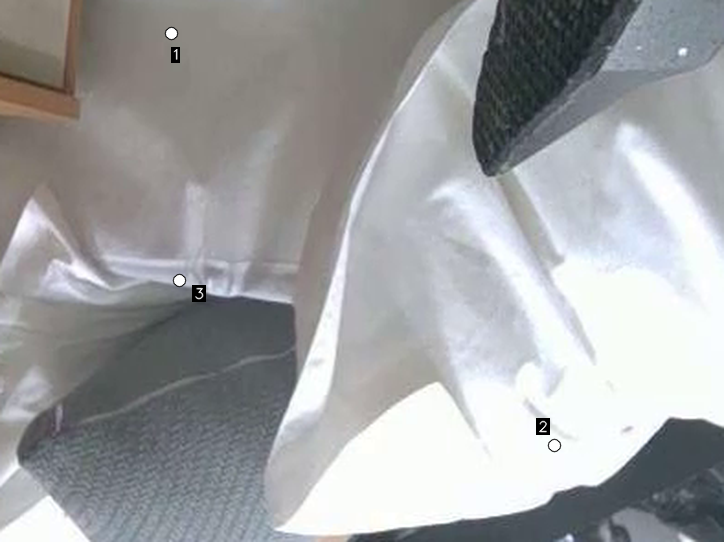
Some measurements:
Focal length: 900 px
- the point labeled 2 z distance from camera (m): 0.52
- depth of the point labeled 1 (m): 0.64
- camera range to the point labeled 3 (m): 0.64
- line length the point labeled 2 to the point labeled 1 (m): 0.33
